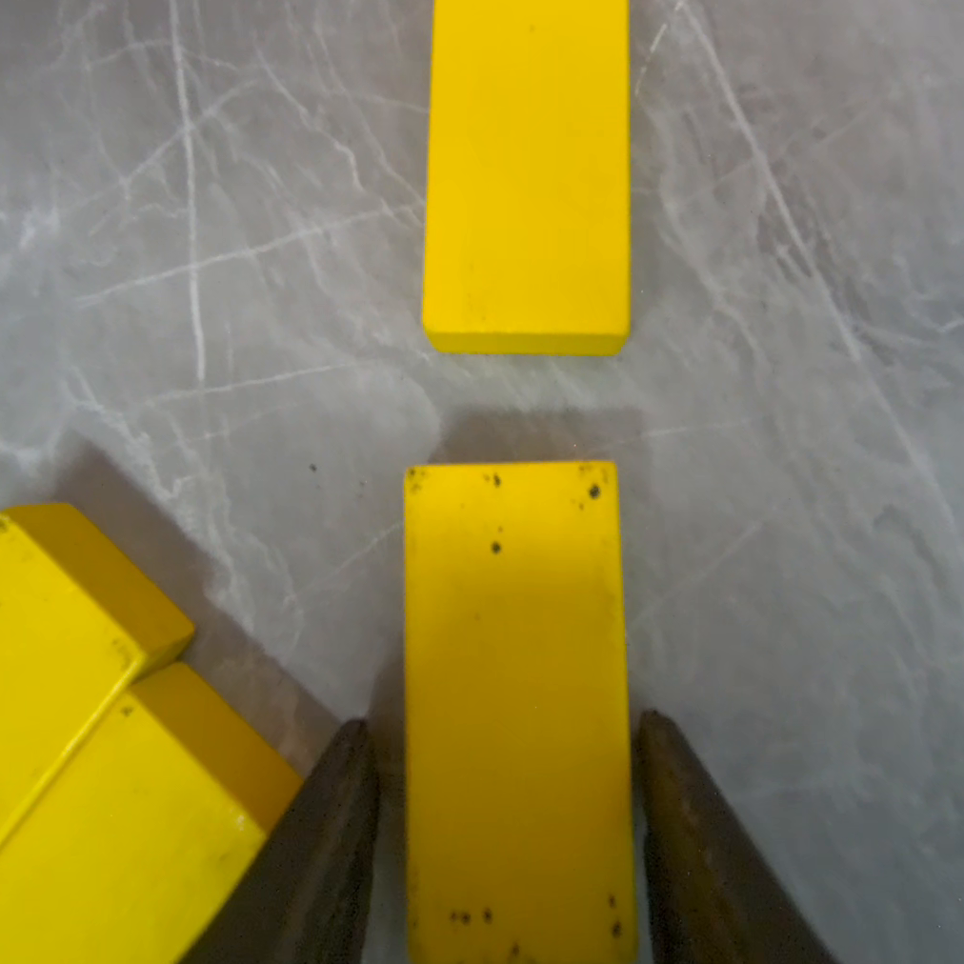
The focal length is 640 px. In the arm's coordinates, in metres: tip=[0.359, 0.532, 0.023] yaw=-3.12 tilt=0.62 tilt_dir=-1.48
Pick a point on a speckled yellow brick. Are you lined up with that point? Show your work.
Speckled yellow brick: at (512, 703)
Where the gripper would land if lowered vertically: (512, 756)
Offset right in the picture ≈ 0.000 m
Offset up in the picture ≈ 0.009 m
Picture right, in the arm's axes = (cos(yaw), sin(yaw)) = (cos(-3.12), sin(-3.12)) = (-1.000, -0.022)
Picture up, in the arm's axes = (-sin(yaw), cos(yaw)) = (0.022, -1.000)
Move = offset right × picture right + offset up × picture up = 0.000 × (-1.000, -0.022) + 0.009 × (0.022, -1.000) = (0.000, -0.009) m
Target = tip + move = (0.359, 0.532) + (0.000, -0.009) = (0.359, 0.523) m
Length of the move = √(0.000² + (-0.009)²) = 0.009 m
Lined up (within 0.02 m)? 0.009 < 0.02, so yes
